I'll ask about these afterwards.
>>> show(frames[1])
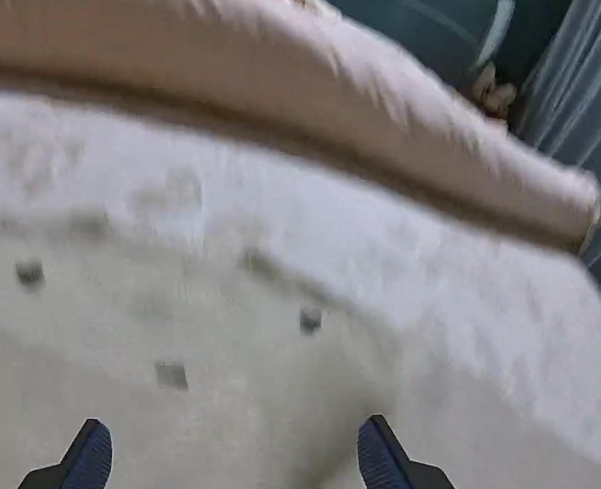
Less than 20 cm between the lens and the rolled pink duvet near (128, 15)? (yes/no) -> No
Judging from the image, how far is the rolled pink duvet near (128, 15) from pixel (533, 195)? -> Straight line: 85.8 cm.
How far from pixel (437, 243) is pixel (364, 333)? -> Estimated: 31.3 cm.
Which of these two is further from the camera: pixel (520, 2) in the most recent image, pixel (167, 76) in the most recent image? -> It would be pixel (520, 2) in the most recent image.
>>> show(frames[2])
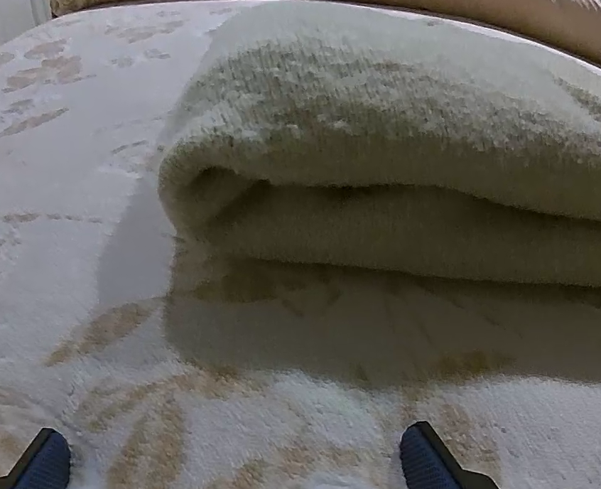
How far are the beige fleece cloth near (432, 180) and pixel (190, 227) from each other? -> Approximately 7.5 cm.
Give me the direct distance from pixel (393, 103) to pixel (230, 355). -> Around 8.6 cm.
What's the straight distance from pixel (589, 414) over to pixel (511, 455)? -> Roughly 3.7 cm in a straight line.
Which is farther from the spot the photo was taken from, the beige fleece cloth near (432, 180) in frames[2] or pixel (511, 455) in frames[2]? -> I think the beige fleece cloth near (432, 180) in frames[2].
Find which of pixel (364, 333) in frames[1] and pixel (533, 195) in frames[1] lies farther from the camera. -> I think pixel (533, 195) in frames[1].
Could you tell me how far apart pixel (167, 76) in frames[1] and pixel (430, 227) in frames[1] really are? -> Roughly 46.2 cm in a straight line.
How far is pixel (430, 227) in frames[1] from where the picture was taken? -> Depth: 70.2 cm.
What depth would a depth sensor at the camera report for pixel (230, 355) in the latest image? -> Looks like 11.9 cm.
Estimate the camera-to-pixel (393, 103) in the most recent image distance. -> The depth is 12.1 cm.
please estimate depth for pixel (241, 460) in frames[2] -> 9.5 cm or so.
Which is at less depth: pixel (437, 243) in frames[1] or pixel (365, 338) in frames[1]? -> That would be pixel (365, 338) in frames[1].
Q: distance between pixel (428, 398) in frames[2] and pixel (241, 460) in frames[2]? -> About 5.4 cm, straight-line.
